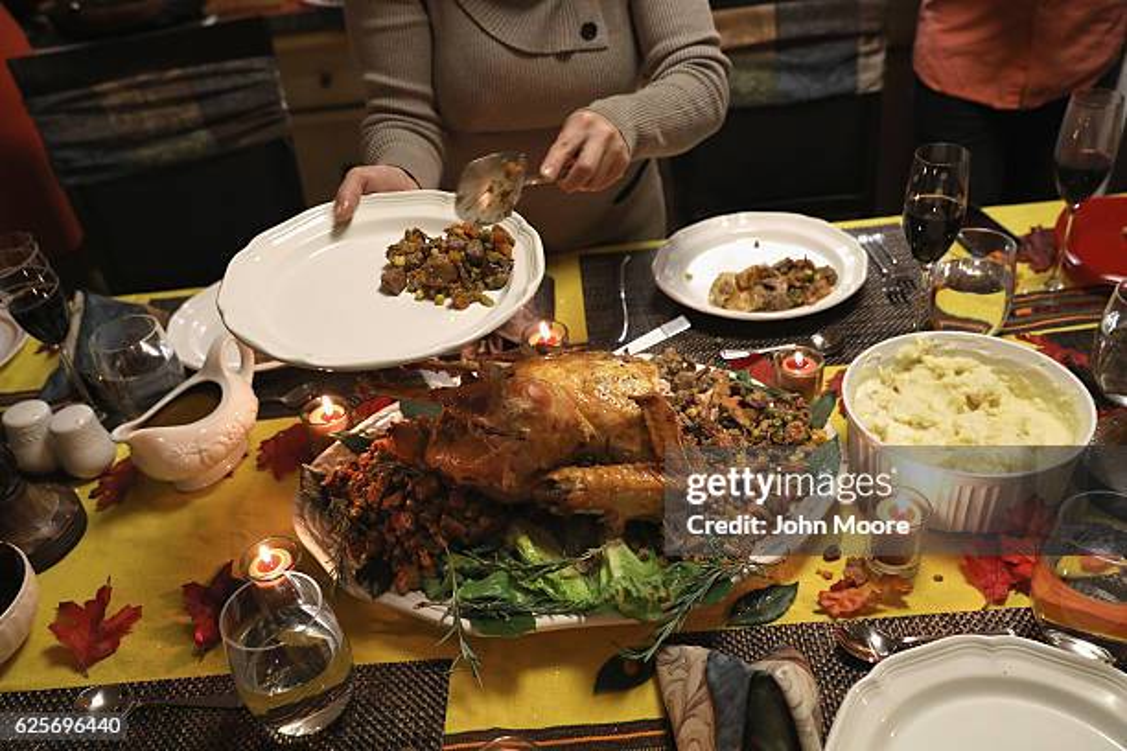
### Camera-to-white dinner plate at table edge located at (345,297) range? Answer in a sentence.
From the lens, the white dinner plate at table edge located at (345,297) is about 4.2ft away.

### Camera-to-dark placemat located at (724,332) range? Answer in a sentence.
From the lens, the dark placemat located at (724,332) is about 5.1ft away.

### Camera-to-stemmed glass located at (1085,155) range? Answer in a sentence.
From the lens, the stemmed glass located at (1085,155) is about 4.8ft away.

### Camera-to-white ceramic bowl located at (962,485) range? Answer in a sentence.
From the lens, the white ceramic bowl located at (962,485) is about 3.9ft away.

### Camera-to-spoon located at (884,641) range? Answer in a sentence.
From the lens, the spoon located at (884,641) is about 3.8ft away.

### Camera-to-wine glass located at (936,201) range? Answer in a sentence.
From the lens, the wine glass located at (936,201) is about 4.6ft away.

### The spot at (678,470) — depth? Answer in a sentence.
Along the camera's viewing axis, the spot at (678,470) is 4.0ft out.

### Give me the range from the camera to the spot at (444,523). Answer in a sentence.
The spot at (444,523) is at a depth of 4.1ft.

